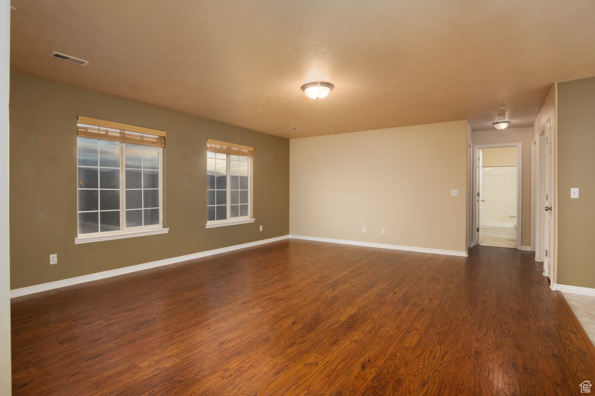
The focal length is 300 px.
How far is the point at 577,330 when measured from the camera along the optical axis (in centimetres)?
270

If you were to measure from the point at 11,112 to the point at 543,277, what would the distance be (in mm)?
7108

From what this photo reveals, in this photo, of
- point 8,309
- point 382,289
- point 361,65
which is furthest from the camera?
point 382,289

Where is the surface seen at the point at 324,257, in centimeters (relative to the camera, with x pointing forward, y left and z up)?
(558, -50, -109)

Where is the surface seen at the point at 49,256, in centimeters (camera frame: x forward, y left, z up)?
(374, 304, -72)

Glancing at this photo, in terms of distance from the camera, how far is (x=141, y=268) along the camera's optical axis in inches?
183

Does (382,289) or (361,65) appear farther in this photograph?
(382,289)

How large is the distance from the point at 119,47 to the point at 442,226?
577cm

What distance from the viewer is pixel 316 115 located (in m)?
5.32

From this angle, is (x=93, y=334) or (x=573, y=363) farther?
(x=93, y=334)

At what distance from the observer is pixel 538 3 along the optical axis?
7.08 feet

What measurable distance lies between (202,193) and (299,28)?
3.77 metres

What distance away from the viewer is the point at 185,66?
327 centimetres

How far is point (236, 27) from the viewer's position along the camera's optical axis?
2506 millimetres

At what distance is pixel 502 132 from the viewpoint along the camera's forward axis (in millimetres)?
6449

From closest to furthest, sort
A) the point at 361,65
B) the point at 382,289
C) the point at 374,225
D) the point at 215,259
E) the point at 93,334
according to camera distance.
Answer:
1. the point at 93,334
2. the point at 361,65
3. the point at 382,289
4. the point at 215,259
5. the point at 374,225

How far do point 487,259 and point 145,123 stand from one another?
20.5 feet

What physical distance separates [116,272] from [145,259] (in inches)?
17.0

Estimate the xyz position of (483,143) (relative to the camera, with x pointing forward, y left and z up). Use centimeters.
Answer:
(661, -405, 120)

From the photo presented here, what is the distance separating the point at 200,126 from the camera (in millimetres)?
5512

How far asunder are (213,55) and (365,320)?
298cm

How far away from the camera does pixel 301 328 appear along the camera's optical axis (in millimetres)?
2734

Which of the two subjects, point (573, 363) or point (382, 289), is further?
point (382, 289)
